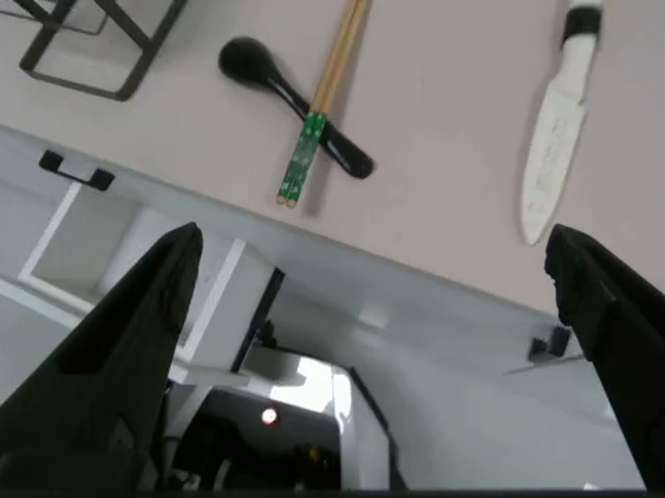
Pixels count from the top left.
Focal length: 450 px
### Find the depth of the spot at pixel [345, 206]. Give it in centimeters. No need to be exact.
32 cm from the camera.

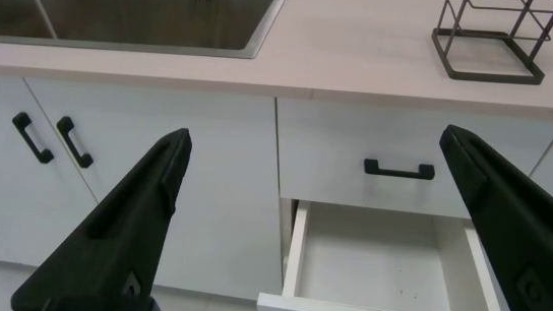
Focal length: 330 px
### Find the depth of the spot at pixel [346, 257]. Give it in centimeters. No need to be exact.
69 cm from the camera.

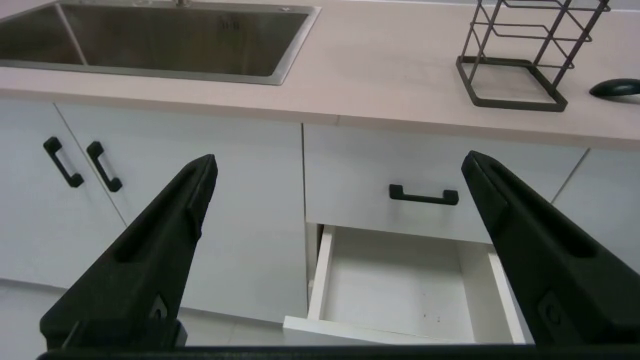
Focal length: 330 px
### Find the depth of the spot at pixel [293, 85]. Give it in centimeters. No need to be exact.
48 cm from the camera.

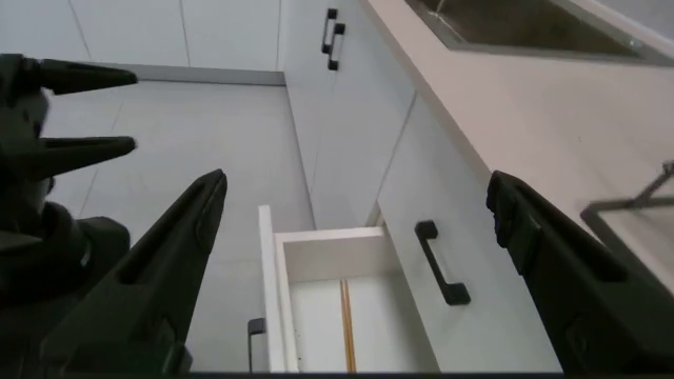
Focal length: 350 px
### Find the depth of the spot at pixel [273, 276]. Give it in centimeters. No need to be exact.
45 cm from the camera.

